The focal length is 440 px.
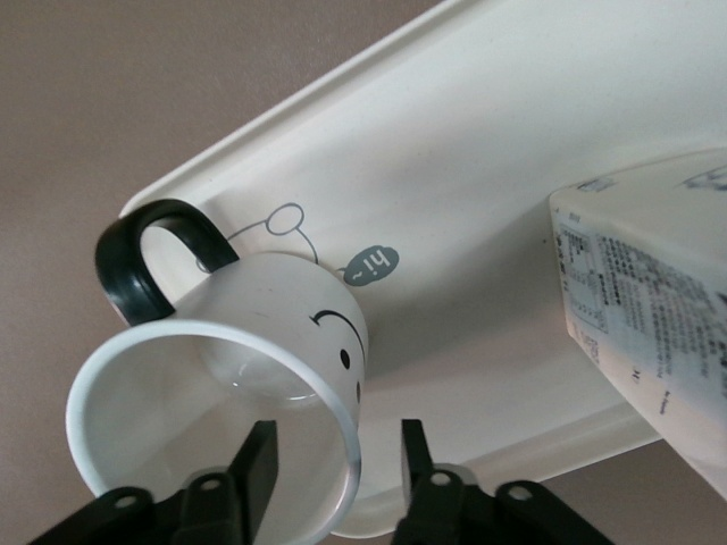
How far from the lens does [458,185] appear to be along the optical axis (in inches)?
7.51

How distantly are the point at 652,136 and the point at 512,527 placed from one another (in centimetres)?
16.2

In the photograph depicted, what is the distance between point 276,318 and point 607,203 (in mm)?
117

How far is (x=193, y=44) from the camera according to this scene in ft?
0.599

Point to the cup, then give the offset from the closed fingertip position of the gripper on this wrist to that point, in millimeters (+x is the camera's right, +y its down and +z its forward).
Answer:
[285, 342], offset (-14, -43, -35)

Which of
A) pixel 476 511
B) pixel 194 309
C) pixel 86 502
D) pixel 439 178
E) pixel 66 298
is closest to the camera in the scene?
pixel 476 511

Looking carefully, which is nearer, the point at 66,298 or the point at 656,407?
the point at 656,407

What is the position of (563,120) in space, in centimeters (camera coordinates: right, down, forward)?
(8.1, -6.4, 17.9)

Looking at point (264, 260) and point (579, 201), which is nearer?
point (579, 201)

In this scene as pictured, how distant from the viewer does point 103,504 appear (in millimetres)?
105

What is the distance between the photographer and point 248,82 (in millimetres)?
186

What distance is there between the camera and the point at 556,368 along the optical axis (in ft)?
0.709

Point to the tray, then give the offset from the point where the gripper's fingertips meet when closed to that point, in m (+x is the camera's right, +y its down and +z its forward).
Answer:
(477, 149), offset (0.057, -0.116, 0.021)

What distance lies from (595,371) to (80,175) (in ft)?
0.869

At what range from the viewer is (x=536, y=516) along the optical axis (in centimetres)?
9.8

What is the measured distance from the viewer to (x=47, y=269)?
22.3cm

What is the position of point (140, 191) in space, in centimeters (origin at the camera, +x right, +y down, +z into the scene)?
(-9.9, -3.8, 19.1)

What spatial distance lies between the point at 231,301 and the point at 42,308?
0.155m

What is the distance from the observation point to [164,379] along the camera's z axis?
182 millimetres
